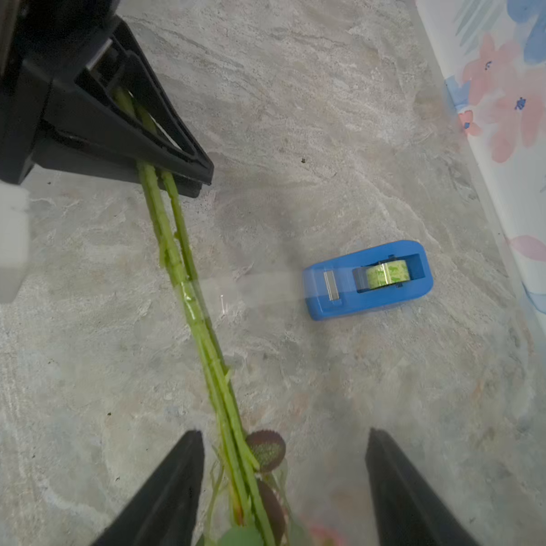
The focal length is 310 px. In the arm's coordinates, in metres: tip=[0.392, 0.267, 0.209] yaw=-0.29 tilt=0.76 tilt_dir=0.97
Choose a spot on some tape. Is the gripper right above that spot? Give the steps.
Tape: pixel (385, 274)
Going straight down, the gripper lands at: (231, 388)
Gap right in the image: about 0.126 m
Gap up in the image: about 0.095 m
Image right, in the arm's axes = (cos(yaw), sin(yaw)) = (cos(-0.29), sin(-0.29)) = (0.958, -0.286)
Image up, in the arm's axes = (-sin(yaw), cos(yaw)) = (0.286, 0.958)
Move = gap right * image right + gap up * image up = 0.126 * (0.958, -0.286) + 0.095 * (0.286, 0.958) = (0.148, 0.055) m
New position = tip + move = (0.392, 0.267) + (0.148, 0.055) = (0.540, 0.322) m
Length of the move = sqrt(0.148^2 + 0.055^2) = 0.158 m
Lined up (within 0.02 m)? 0.158 >= 0.02, so no
